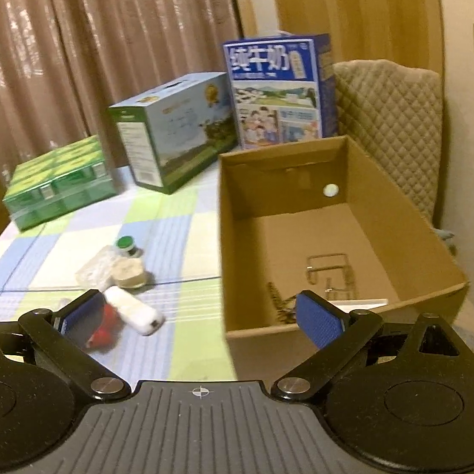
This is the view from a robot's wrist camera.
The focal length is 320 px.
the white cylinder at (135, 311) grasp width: 38 mm.
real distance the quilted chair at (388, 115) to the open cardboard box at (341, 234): 447 mm.
